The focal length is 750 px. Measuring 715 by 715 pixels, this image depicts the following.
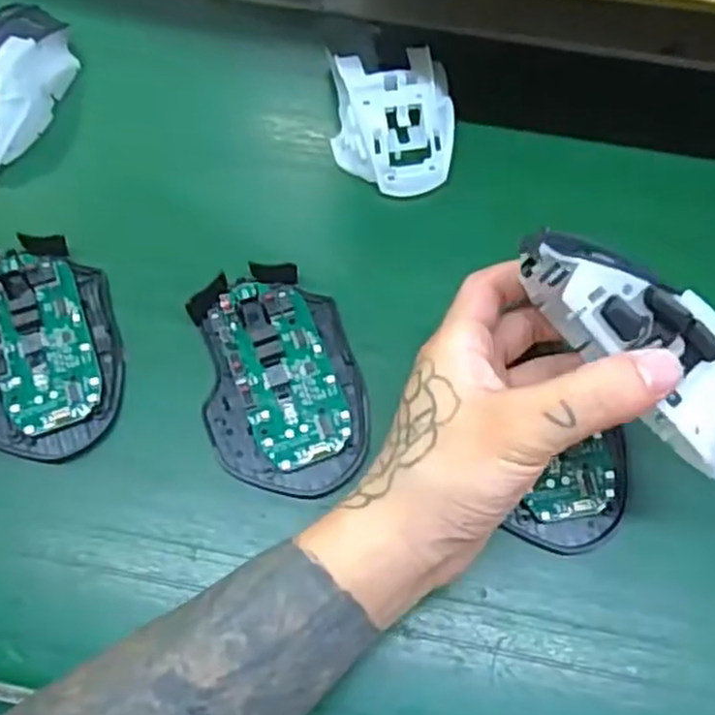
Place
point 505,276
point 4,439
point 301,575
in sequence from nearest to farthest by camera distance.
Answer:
point 301,575, point 505,276, point 4,439

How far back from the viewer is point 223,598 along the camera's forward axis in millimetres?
256

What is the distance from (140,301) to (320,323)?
0.09 m

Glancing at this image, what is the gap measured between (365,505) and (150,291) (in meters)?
0.19

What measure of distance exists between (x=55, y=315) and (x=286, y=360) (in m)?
0.12

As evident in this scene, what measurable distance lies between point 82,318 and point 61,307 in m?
0.01

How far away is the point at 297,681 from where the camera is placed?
0.842 feet

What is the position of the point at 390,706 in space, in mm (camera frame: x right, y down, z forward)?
(14, 143, 304)

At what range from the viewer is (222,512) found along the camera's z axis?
338 millimetres

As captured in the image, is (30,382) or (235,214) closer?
(30,382)

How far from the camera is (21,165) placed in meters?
0.42

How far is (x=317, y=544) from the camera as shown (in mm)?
259

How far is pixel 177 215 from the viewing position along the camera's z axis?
408 millimetres

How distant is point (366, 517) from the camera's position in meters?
0.26

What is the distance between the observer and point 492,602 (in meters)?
0.32

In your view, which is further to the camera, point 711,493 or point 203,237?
point 203,237

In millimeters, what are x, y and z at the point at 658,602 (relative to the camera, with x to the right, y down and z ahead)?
(129, 106, 321)

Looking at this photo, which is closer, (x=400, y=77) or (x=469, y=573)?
(x=469, y=573)

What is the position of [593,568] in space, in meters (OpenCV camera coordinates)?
(0.103, 0.093, 0.327)

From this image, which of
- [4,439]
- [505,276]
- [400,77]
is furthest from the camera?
[400,77]

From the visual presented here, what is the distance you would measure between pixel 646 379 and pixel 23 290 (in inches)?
11.65

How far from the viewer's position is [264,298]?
0.37 m

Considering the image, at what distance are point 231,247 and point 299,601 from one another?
214 millimetres
